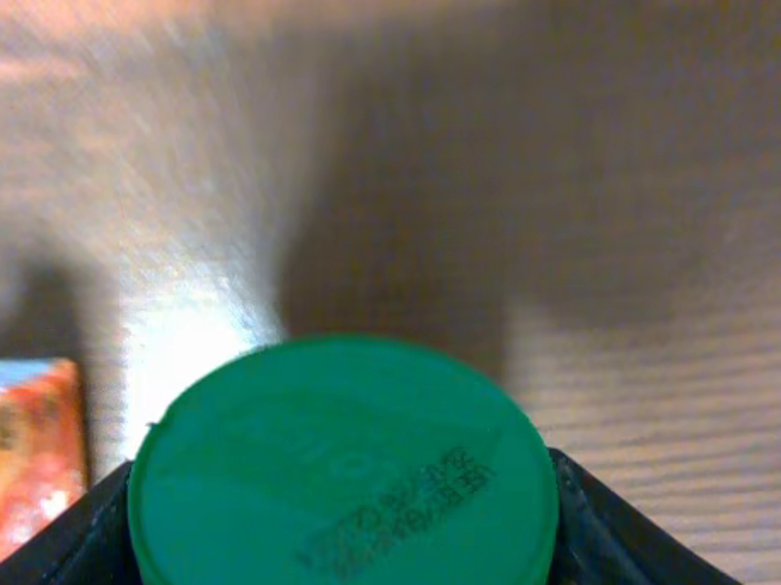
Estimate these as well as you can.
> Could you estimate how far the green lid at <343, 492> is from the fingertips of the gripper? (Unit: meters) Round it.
0.02
